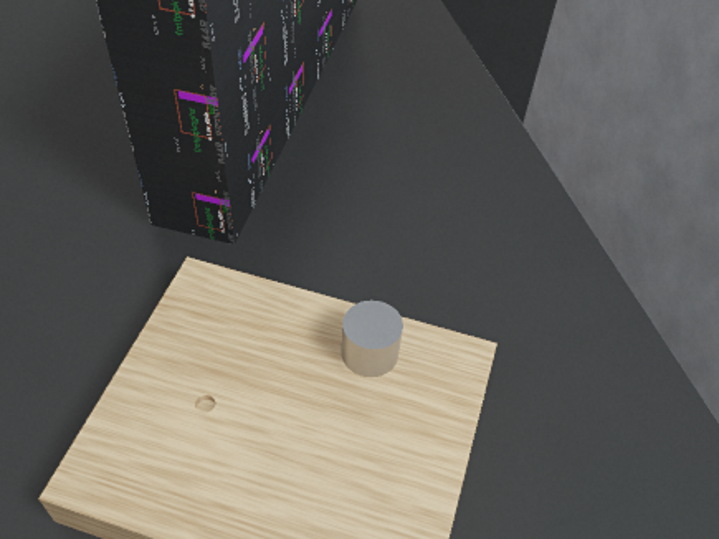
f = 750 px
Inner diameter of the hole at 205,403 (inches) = 0.3 inches
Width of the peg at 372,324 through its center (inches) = 1.0 inches
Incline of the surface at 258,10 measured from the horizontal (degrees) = 90°
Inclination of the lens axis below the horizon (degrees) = 49°
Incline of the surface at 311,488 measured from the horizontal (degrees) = 0°
